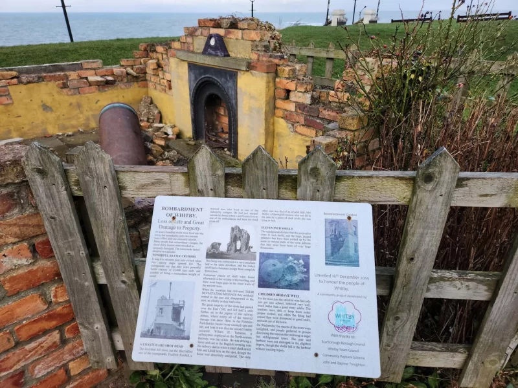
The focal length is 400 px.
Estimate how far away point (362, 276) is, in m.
1.044
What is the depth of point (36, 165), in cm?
108.0
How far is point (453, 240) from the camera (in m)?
1.479
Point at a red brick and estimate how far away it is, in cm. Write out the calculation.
Position in the image: (45, 323)
Edges: (16, 335), (72, 310)
Size in pixels = √((72 - 16)² + (335 - 310)²) = 61 px
Real size ≈ 19.9 cm
Depth = focal length × real size / size in pixels = 400 × 19.9 / 61 = 130.5 cm
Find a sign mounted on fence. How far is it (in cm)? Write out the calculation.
Position in the image: (260, 286)
Edges: (144, 278), (375, 293)
Size in pixels = √((375 - 144)² + (293 - 278)²) = 231 px
Real size ≈ 61.8 cm
Depth = focal length × real size / size in pixels = 400 × 61.8 / 231 = 107.0 cm
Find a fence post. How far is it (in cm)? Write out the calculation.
Position in the image: (416, 258)
Edges: (387, 380), (443, 147)
Size in pixels = √((443 - 387)² + (380 - 147)²) = 240 px
Real size ≈ 68.3 cm
Depth = focal length × real size / size in pixels = 400 × 68.3 / 240 = 113.8 cm
